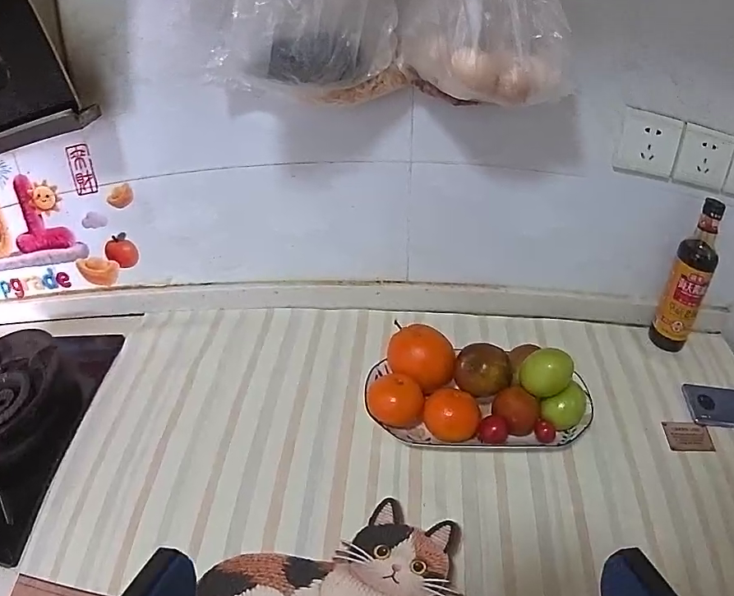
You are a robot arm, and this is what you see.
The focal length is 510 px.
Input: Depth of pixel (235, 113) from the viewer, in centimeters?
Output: Looks like 61.1 centimeters.
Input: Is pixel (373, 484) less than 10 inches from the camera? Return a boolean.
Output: false
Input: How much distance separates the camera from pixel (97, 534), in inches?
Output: About 18.2 inches from the camera.
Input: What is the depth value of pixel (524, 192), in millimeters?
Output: I'd say 651 millimeters.
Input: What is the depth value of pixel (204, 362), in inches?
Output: Pixel (204, 362) sits about 27.1 inches away.
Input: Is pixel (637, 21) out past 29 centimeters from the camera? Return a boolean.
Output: true
